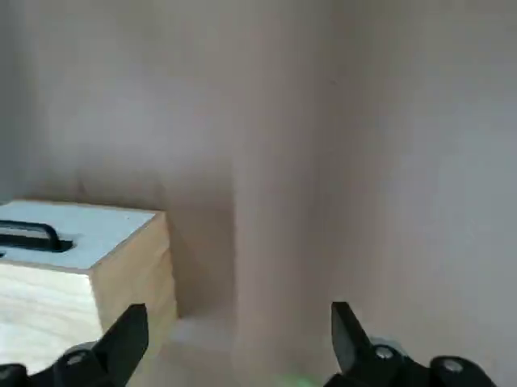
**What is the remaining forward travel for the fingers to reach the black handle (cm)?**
29.5 cm

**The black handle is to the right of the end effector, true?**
no

